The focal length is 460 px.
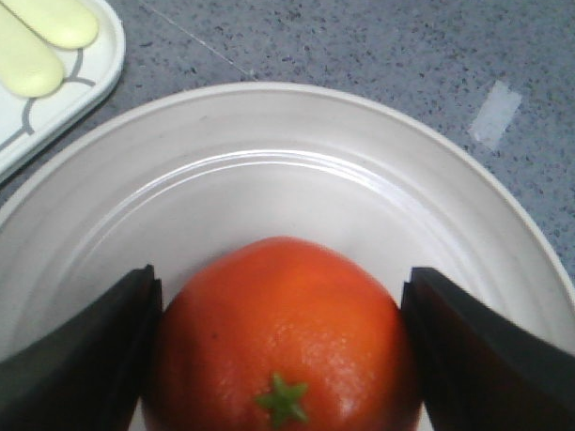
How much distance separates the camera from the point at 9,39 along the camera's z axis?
0.160 meters

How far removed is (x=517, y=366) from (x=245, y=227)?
0.102 metres

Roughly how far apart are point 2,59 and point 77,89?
2.8cm

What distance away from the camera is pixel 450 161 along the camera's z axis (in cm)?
16.5

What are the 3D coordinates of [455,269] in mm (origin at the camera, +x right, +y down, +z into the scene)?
(61, 20, 173)

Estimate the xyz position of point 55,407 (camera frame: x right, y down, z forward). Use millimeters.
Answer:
(-31, 26, 63)

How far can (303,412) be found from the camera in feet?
0.268

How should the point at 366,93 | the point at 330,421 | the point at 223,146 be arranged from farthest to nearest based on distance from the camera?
the point at 366,93
the point at 223,146
the point at 330,421

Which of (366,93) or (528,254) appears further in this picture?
(366,93)

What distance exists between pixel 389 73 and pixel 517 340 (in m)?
0.149

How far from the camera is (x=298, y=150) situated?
0.548ft

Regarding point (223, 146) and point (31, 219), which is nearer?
point (31, 219)

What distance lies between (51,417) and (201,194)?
10.4cm

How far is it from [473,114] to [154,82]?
136 mm

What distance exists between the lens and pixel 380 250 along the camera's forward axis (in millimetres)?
169

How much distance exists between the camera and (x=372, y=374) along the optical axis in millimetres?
88

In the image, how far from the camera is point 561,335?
16.9cm

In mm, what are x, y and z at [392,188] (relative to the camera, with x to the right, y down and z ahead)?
(38, -10, 170)

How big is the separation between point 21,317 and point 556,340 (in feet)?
0.576

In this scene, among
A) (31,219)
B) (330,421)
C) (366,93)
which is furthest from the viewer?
(366,93)

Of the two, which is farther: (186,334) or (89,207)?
(89,207)

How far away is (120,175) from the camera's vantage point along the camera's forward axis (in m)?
0.149

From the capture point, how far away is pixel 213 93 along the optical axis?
15.5 centimetres
